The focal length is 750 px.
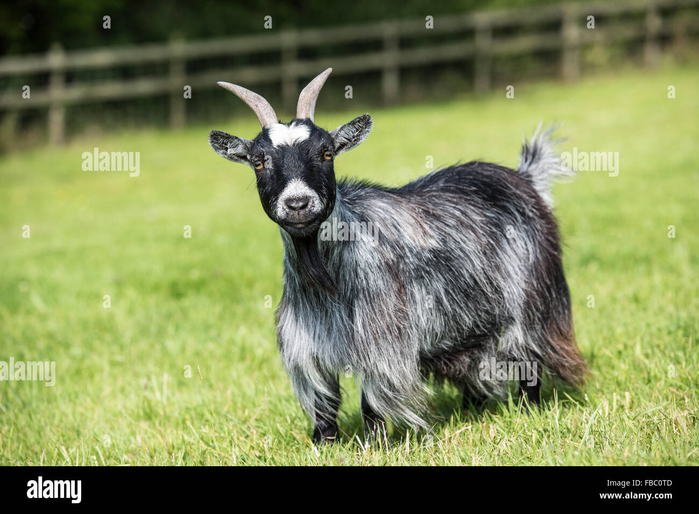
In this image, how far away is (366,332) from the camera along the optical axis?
3.81m

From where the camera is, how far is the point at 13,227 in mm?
12656

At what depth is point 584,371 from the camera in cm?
450

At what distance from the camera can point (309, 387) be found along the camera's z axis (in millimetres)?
4023

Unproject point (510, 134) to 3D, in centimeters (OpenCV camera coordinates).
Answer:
(305, -233, 1418)

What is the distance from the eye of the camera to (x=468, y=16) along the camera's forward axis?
20.0 m

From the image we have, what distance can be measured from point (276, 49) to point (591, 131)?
31.8 ft

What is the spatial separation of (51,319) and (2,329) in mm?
428

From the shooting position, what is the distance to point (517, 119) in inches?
639

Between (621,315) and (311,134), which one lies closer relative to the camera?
(311,134)

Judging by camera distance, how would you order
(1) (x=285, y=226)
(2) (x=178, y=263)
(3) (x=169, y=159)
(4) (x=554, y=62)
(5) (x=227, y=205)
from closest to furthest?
(1) (x=285, y=226), (2) (x=178, y=263), (5) (x=227, y=205), (3) (x=169, y=159), (4) (x=554, y=62)

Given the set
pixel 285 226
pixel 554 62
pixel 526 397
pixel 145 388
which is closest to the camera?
pixel 285 226

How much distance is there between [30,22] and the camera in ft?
66.2

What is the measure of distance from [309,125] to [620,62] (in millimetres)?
19029

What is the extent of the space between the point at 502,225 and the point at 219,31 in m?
19.9

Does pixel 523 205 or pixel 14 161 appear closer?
pixel 523 205

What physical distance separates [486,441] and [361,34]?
56.9 feet

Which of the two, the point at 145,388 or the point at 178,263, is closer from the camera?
the point at 145,388

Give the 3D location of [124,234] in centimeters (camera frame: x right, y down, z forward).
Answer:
(-314, -31, 1047)

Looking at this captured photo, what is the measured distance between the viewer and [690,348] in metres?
4.58

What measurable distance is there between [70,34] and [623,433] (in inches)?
828

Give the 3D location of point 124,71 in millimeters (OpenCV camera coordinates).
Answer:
(-6106, -5034, 20328)

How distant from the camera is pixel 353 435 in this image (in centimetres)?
433
